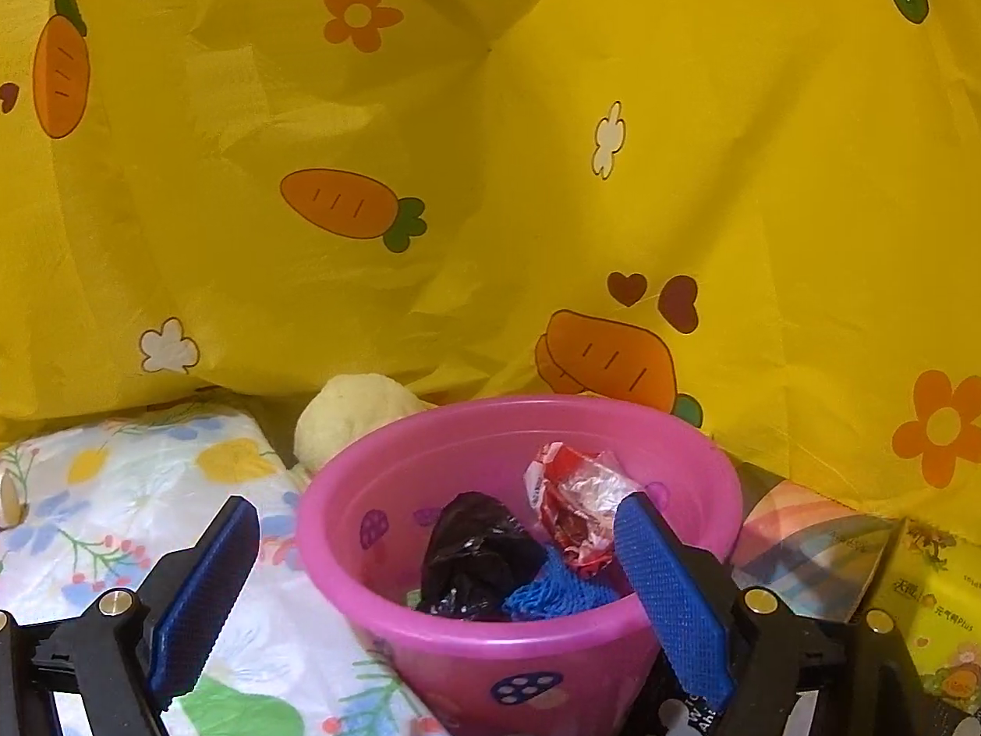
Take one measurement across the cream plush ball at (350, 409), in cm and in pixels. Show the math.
Physical span ≈ 12.3 cm
Edge pixels: (294, 442), (397, 382)
Span in the image = √((397 − 294)² + (442 − 382)²) = 119 px
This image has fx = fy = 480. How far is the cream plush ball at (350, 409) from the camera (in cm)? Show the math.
Depth = focal length × physical span ÷ span in the image = 480 × 12.3 ÷ 119 = 49.6 cm
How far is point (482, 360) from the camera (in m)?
0.62
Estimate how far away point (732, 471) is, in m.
0.21
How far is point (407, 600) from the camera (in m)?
0.32
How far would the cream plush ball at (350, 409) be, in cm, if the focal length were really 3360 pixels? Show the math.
Depth = focal length × physical span ÷ span in the image = 3360 × 12.3 ÷ 119 = 347.3 cm
